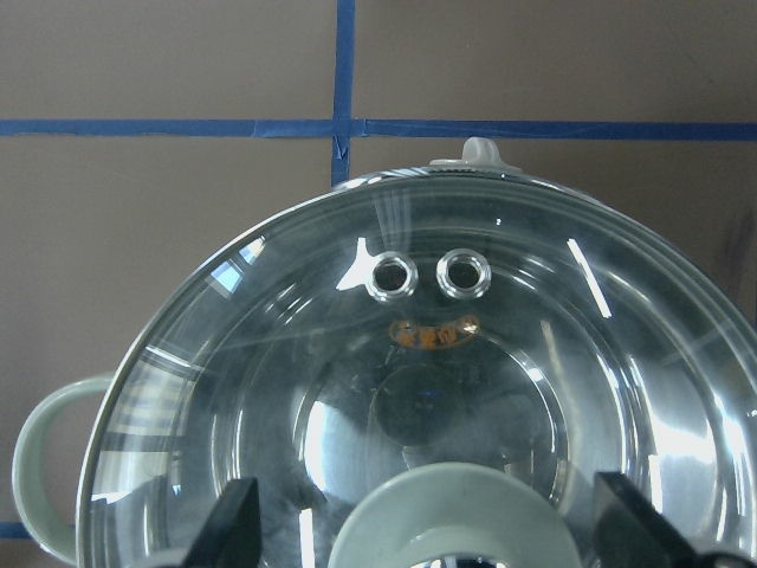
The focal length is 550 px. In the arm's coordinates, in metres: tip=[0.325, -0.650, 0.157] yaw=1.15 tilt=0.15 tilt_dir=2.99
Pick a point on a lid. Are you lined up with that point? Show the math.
Lid: at (438, 322)
Spot straight below the gripper: (422, 485)
Error right in the image ≈ 0.012 m
Error up in the image ≈ 0.045 m
Image right, in the arm's axes = (cos(yaw), sin(yaw)) = (cos(1.15), sin(1.15)) = (0.408, 0.913)
Image up, in the arm's axes = (-sin(yaw), cos(yaw)) = (-0.913, 0.408)
Move = error right × image right + error up × image up = 0.012 × (0.408, 0.913) + 0.045 × (-0.913, 0.408) = (-0.036, 0.029) m
Target = tip + move = (0.325, -0.650) + (-0.036, 0.029) = (0.289, -0.621) m
Length of the move = √((-0.036)² + 0.029²) = 0.046 m
Lined up (within 0.02 m)? 0.046 ≥ 0.02, so no
